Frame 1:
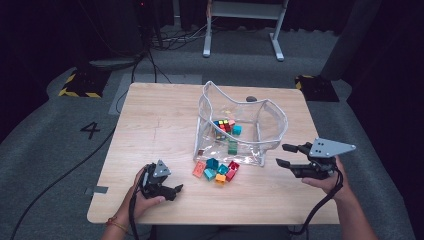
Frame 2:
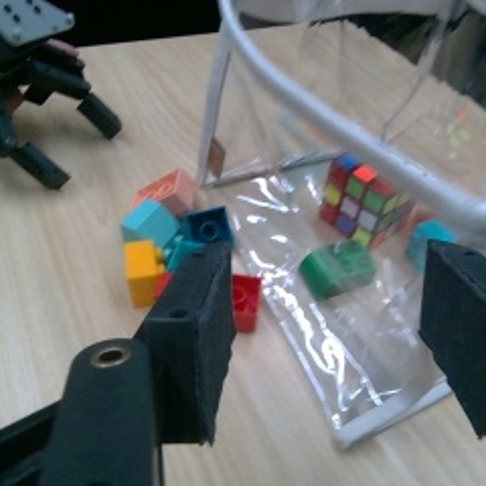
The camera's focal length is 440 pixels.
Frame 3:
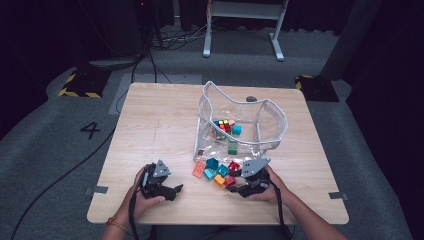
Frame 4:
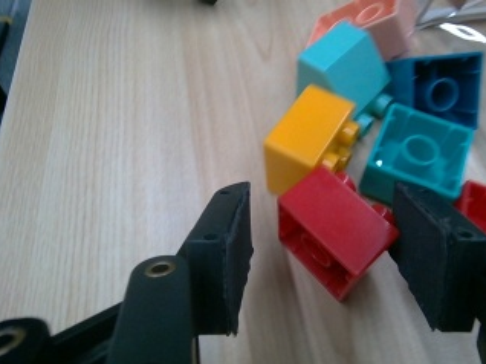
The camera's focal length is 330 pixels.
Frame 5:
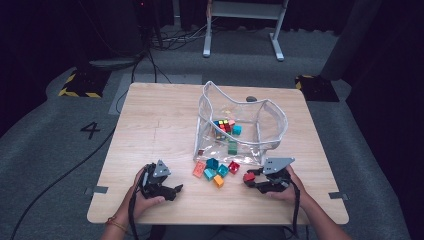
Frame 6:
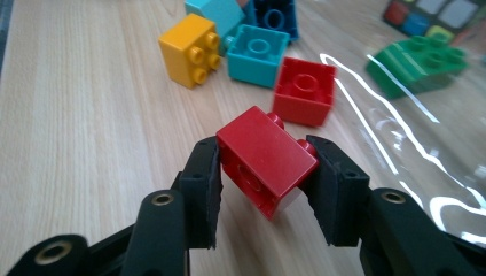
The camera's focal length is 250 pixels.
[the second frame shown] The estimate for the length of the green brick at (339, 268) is 53 mm.
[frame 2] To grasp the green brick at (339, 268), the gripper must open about 35 mm.
